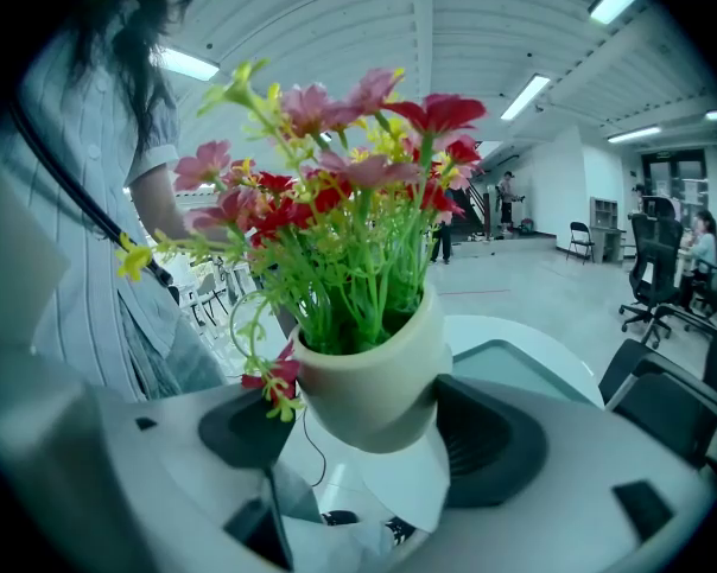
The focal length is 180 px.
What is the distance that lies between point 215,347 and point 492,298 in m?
3.732

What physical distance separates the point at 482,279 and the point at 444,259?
1237 mm

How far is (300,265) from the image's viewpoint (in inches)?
2.97

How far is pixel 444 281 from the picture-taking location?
251.5 centimetres

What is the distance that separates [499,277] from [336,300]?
3.065 meters

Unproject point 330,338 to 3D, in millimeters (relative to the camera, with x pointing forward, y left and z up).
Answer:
(88, 14, -27)

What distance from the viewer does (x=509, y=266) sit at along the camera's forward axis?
255.2 centimetres

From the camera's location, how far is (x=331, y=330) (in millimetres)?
87

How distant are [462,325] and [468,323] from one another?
0.87 inches

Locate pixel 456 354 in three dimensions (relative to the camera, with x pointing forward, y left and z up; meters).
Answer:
(0.344, -0.211, -0.147)

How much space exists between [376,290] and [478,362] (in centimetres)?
35.6

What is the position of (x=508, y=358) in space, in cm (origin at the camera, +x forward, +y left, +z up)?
(28.4, -30.5, -14.8)

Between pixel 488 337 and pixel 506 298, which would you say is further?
pixel 506 298

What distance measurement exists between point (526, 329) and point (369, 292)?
51.5 cm

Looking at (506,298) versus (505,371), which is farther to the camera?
(506,298)

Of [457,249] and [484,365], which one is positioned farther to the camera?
[457,249]

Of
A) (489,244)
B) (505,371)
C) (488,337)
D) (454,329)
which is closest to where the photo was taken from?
(505,371)

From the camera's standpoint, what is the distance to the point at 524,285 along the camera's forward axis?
1.891 m

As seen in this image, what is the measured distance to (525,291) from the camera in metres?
1.771

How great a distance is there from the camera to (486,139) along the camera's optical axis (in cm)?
264.1

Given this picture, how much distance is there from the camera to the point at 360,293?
3.10 inches

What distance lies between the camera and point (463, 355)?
32.2cm

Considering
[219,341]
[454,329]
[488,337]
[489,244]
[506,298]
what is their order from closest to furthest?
1. [488,337]
2. [454,329]
3. [506,298]
4. [219,341]
5. [489,244]
